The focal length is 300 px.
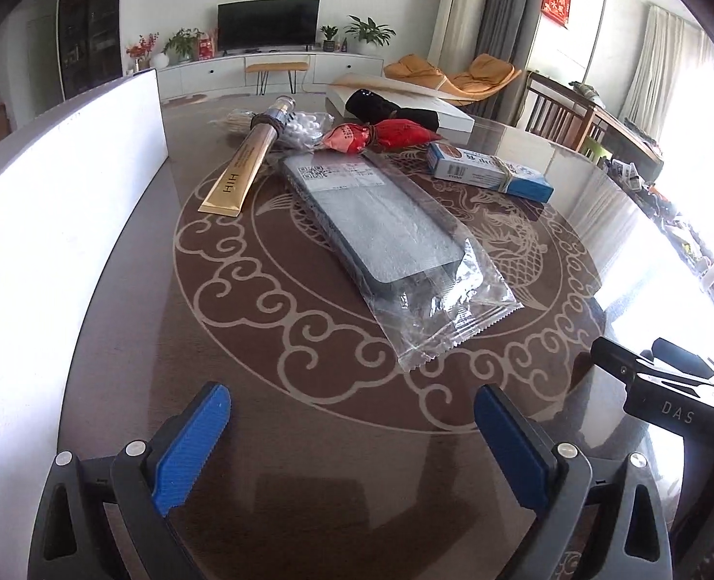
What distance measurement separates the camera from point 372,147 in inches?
11.31

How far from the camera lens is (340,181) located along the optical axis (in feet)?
0.688

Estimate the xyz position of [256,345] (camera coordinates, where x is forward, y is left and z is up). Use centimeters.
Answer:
(13.1, 4.6, -2.5)

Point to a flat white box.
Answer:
(401, 101)

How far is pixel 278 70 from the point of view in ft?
5.928

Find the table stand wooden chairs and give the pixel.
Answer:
(565, 115)

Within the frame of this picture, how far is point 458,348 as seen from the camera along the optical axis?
0.145 m

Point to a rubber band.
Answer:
(502, 173)

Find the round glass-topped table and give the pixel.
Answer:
(357, 450)

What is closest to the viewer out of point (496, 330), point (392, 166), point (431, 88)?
point (496, 330)

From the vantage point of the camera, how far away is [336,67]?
2102 millimetres

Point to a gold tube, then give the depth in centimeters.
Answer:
(245, 168), 19.9 centimeters

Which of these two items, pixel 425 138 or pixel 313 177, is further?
pixel 425 138

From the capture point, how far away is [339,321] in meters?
0.146

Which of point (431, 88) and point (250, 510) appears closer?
point (250, 510)

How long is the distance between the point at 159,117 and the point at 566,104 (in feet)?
8.257

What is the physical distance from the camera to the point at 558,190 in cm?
32.9

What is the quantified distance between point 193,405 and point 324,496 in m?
0.059

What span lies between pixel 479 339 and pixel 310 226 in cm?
12.4

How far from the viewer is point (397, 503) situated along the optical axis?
0.309ft

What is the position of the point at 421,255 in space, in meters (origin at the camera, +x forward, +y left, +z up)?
(0.169, -0.037, 0.020)

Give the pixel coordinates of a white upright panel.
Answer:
[65,197]

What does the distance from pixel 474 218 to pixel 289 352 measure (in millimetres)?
182
